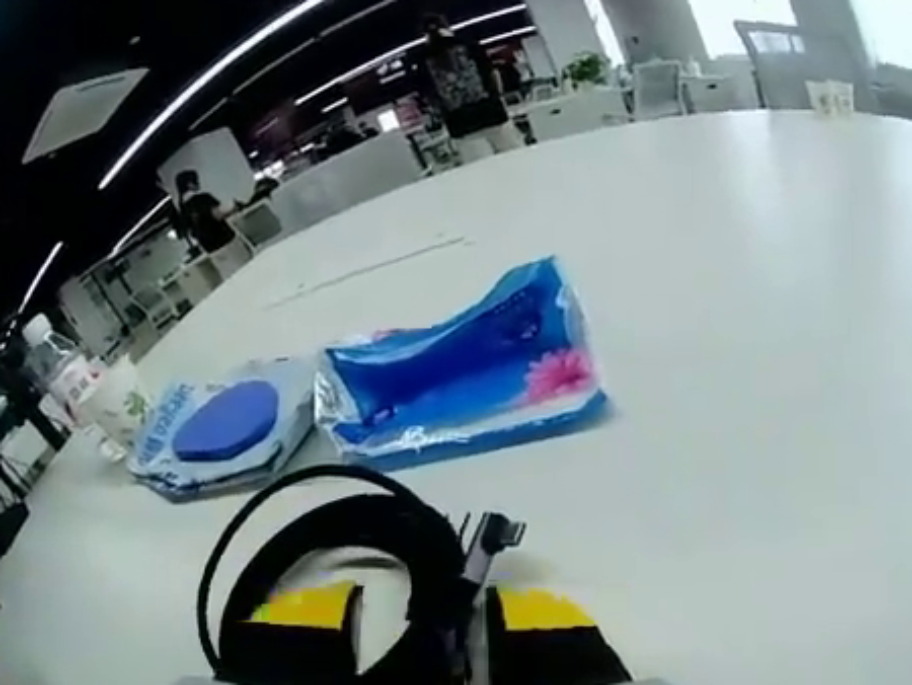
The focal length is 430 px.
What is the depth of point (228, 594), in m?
0.17
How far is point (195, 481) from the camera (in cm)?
24.0
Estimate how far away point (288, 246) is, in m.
0.97
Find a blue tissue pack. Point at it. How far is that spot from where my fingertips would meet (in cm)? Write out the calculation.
Where the fingertips would meet: at (454, 574), depth ≈ 12.8 cm
Blue tissue pack: at (461, 369), depth ≈ 20.8 cm
Ahead = object depth − fingertip depth = 20.8 − 12.8 = 8.0 cm
Right of the fingertips ≈ 0.9 cm
Down from the fingertips ≈ -7.0 cm
Straight-line distance = √(ahead² + right² + down²) = √(8.0² + 0.9² + (-7.0)²) = 10.7 cm
